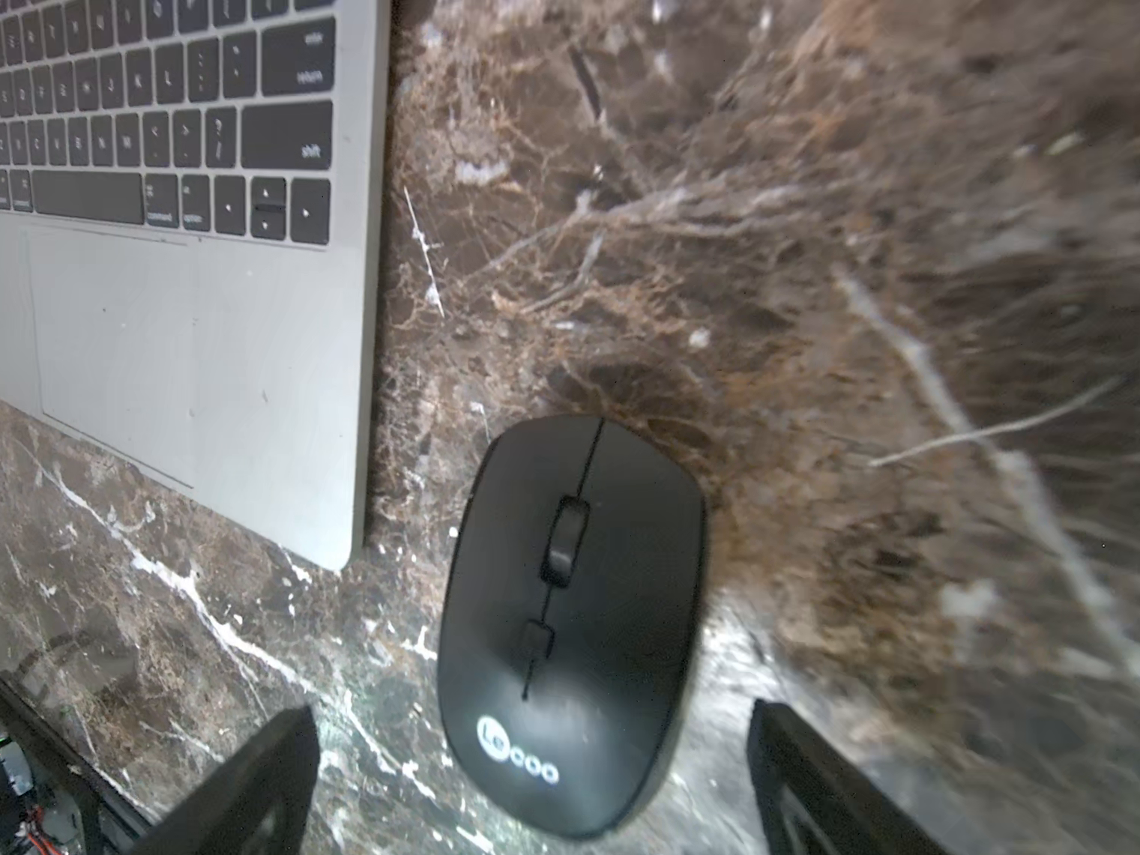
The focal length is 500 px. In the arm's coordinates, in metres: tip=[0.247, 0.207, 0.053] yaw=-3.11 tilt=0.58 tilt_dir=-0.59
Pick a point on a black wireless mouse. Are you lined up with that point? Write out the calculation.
Black wireless mouse: pixel (571, 623)
Spot straight below the gripper: (562, 698)
Offset right in the image ~ 0.001 m
Offset up in the image ~ 0.015 m
Image right, in the arm's axes = (cos(yaw), sin(yaw)) = (cos(-3.11), sin(-3.11)) = (-1.000, -0.032)
Image up, in the arm's axes = (-sin(yaw), cos(yaw)) = (0.032, -1.000)
Move = offset right * image right + offset up * image up = 0.001 * (-1.000, -0.032) + 0.015 * (0.032, -1.000) = (-0.001, -0.015) m
New position = tip + move = (0.247, 0.207) + (-0.001, -0.015) = (0.246, 0.192) m
Length of the move = sqrt((-0.001)**2 + (-0.015)**2) = 0.015 m
Lined up (within 0.02 m)? 0.015 < 0.02, so yes
